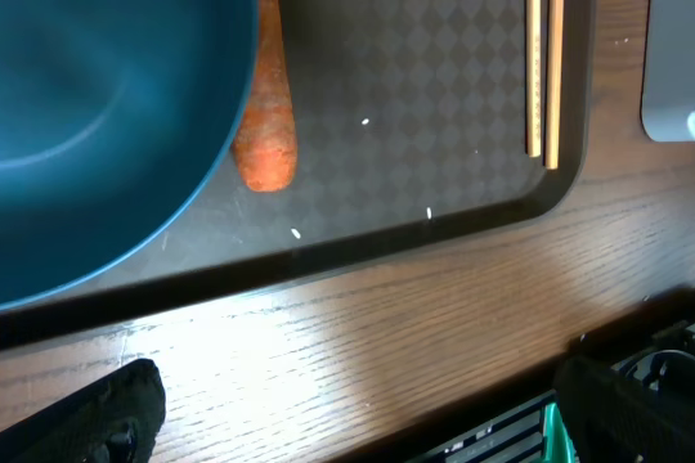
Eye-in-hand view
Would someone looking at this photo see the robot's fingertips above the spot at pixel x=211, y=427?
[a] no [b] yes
b
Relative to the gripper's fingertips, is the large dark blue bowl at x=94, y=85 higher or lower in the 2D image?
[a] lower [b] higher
b
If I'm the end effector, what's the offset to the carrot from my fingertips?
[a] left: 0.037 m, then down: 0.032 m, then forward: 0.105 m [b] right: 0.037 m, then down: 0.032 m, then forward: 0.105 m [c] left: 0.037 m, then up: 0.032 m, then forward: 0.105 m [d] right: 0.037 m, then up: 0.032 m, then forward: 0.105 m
c
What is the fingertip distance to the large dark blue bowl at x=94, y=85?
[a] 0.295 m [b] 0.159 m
b
